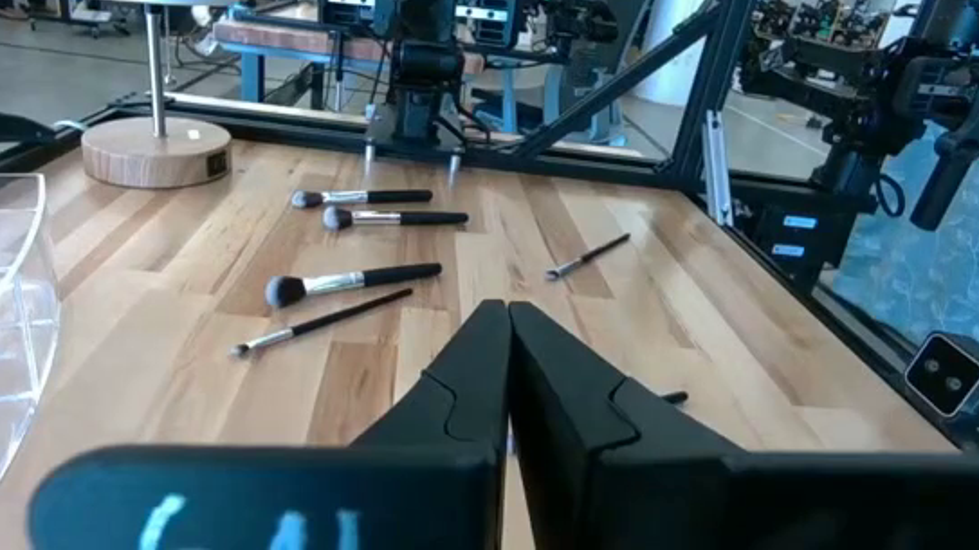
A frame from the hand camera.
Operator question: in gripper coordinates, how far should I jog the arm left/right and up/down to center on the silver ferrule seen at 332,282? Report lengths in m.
Left: 0.109 m / down: 0.132 m.
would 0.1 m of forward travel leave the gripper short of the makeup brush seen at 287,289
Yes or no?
Yes.
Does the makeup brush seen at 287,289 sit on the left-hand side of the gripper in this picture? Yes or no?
Yes.
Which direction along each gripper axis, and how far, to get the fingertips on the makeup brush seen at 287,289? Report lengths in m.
Left: 0.136 m / down: 0.127 m / forward: 0.282 m.
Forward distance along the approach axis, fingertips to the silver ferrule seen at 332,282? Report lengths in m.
Roughly 0.306 m.
